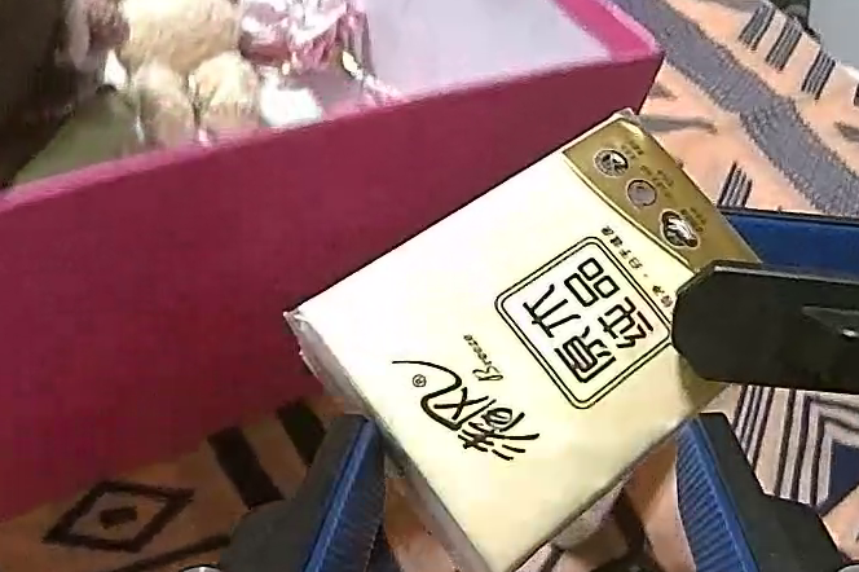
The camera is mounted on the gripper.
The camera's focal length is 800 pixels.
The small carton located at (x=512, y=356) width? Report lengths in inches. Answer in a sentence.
To grasp the small carton located at (x=512, y=356), the gripper must open about 1.9 inches.
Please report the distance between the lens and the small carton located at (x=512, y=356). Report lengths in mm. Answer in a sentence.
The range from the camera to the small carton located at (x=512, y=356) is 118 millimetres.
